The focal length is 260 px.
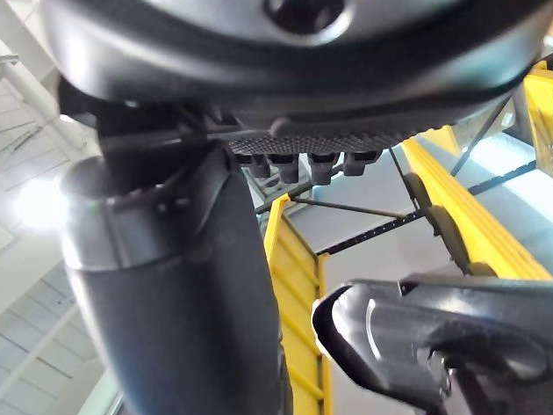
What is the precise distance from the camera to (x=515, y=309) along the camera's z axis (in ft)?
0.318

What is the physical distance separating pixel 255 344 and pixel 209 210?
0.037 m

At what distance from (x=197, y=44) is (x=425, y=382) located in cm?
15.5

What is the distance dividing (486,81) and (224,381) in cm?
8.3

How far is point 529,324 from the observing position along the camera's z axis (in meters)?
0.091

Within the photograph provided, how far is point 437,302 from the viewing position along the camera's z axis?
0.118 m

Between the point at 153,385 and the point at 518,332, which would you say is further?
the point at 518,332

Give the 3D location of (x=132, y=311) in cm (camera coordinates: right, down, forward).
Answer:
(-2.6, 1.9, 5.0)

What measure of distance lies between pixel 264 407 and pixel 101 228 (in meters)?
0.062

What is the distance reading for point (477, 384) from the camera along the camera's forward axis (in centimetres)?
8.6

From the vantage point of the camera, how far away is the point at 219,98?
52 mm

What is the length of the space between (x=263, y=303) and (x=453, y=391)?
7.9 cm

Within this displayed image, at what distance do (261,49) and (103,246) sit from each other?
1.70 inches

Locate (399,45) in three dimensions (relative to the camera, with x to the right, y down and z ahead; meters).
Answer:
(0.022, -0.029, 0.047)

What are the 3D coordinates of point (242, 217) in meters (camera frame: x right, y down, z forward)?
(-0.008, 0.002, 0.063)

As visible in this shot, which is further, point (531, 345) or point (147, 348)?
point (531, 345)

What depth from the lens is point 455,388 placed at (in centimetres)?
9.0

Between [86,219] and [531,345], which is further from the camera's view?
[531,345]

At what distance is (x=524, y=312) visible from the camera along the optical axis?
94 mm

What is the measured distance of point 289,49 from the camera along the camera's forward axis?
1.84 inches

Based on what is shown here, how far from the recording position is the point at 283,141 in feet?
0.242
